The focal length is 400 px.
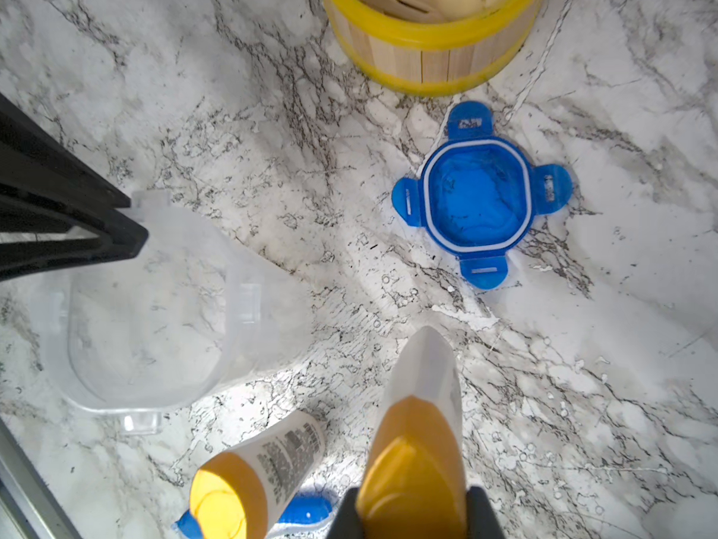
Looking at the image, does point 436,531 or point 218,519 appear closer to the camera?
point 436,531

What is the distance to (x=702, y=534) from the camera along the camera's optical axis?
233mm

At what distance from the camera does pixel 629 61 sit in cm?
28.0

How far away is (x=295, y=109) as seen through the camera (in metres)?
0.323

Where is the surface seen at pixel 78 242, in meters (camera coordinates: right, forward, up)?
(-0.097, 0.156, 0.008)

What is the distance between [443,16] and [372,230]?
0.475ft

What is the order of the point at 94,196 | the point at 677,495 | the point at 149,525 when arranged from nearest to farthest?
the point at 94,196
the point at 677,495
the point at 149,525

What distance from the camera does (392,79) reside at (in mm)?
298

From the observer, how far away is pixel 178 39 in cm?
34.8

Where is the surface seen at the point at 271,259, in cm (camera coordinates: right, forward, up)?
(-6.3, 31.1, 0.6)

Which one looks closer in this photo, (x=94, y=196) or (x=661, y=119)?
(x=94, y=196)

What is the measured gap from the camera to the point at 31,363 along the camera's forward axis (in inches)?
13.23

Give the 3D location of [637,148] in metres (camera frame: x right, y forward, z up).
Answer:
(0.206, 0.272, 0.084)

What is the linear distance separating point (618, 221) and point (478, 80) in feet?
0.462

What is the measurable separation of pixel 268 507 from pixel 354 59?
11.10 inches

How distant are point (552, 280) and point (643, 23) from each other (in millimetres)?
197

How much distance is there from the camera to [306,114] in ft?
1.054

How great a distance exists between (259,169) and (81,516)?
0.884ft

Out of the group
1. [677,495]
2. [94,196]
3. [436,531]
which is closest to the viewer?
[436,531]

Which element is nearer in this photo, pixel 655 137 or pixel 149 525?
pixel 655 137

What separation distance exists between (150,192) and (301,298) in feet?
0.474

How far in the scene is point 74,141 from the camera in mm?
353

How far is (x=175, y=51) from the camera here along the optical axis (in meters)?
0.347
